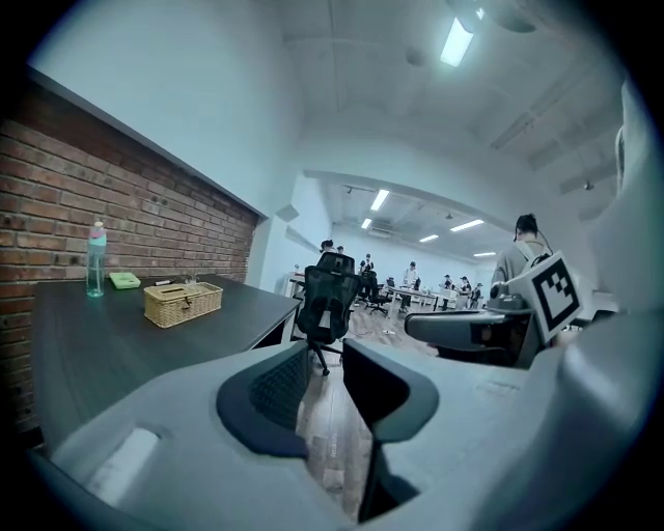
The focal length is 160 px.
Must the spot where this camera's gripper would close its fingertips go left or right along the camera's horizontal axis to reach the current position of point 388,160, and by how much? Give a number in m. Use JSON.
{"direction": "right", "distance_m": 0.723}

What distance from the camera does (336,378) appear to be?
1332 millimetres

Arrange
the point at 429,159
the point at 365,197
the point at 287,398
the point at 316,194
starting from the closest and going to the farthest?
1. the point at 287,398
2. the point at 429,159
3. the point at 316,194
4. the point at 365,197

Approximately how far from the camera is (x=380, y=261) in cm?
464.9

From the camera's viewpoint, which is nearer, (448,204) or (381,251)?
(448,204)

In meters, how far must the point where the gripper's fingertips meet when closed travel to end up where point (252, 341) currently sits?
0.50

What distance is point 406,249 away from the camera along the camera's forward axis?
180.51 inches

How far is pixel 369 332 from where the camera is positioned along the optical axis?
273.5cm

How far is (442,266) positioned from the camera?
446.0 cm

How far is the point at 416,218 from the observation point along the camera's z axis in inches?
161.18

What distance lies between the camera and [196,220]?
89.2 centimetres

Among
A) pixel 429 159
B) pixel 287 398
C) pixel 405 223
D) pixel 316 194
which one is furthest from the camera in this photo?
pixel 405 223

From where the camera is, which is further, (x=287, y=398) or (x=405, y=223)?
(x=405, y=223)

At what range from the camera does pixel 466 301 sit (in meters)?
4.09

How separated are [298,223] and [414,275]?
12.532 feet

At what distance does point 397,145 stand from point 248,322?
2391 millimetres

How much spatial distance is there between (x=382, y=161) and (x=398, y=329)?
3.20m

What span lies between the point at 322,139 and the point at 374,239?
3.41 meters

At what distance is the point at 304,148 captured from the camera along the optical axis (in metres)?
1.75

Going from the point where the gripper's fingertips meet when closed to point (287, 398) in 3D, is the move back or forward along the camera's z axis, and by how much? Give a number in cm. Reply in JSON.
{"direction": "back", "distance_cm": 3.6}

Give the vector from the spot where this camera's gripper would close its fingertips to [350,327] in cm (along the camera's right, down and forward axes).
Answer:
(39.0, 118.2, 270.7)

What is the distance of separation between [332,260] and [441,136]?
242.9 cm

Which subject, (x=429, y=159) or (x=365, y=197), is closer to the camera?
(x=429, y=159)

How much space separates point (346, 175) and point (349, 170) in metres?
0.08

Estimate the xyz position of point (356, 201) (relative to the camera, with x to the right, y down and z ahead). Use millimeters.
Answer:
(775, -1722, 4244)

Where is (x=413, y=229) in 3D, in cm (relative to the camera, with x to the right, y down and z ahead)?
(264.5, -102.0, 450.9)

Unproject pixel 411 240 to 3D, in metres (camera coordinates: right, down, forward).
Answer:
(2.588, -0.696, 4.566)
